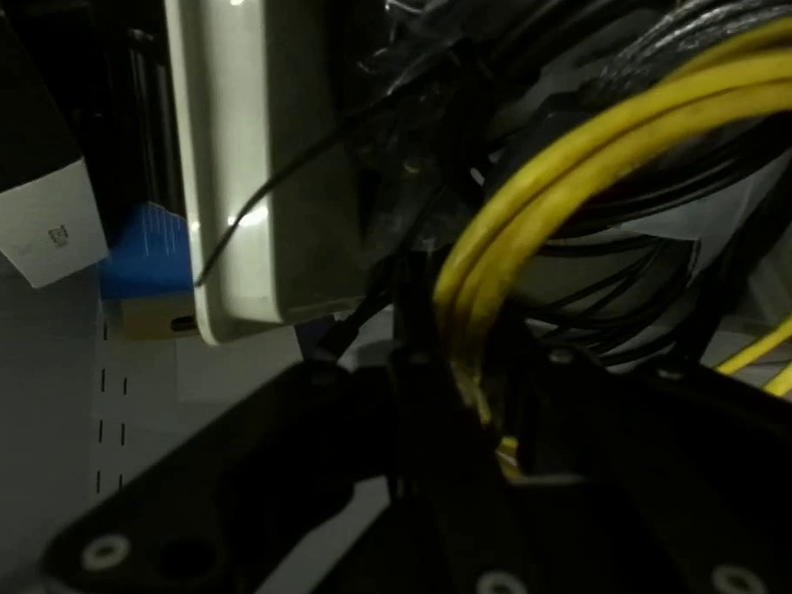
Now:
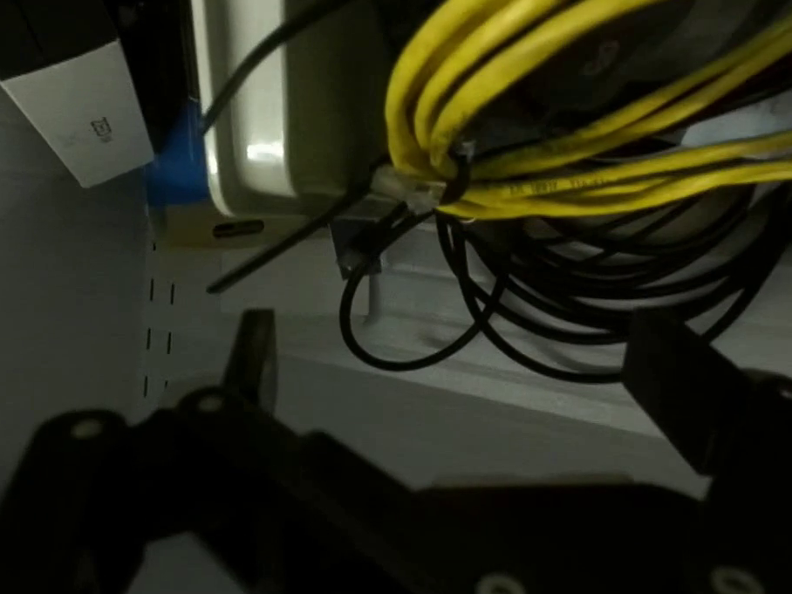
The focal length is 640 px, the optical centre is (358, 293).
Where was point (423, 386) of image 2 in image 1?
hidden
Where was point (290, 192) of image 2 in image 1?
[277, 319]
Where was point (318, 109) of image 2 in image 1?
[298, 238]
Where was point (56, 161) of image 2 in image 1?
[3, 259]
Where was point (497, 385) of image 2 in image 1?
hidden
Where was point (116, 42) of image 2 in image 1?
[80, 161]
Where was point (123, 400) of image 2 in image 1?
[77, 496]
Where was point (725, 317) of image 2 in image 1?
hidden
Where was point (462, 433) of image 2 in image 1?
hidden
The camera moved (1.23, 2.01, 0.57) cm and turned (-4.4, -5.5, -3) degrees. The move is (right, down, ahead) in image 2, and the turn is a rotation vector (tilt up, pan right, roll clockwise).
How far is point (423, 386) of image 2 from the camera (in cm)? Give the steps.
In image 1: hidden, so can't triangulate
Depth ≈ 39.2 cm
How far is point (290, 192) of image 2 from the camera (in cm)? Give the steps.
In image 1: (277, 319)
Lens distortion: small
Corrected for the turn = (277, 319) rotated by (4.4, 5.5, 3) degrees = (339, 267)
Parallax in y = 267 − 192 = 75 px
Pixels from centre = 267 − 293 = -26 px
Depth = (focal length × move down − pixels from centre × move ahead) ÷ parallax = (640 × 2.01 − (-26) × 0.57) ÷ 75 = (1286.4 − (-14.82)) ÷ 75 = 1301.22 ÷ 75 = 17.3 cm
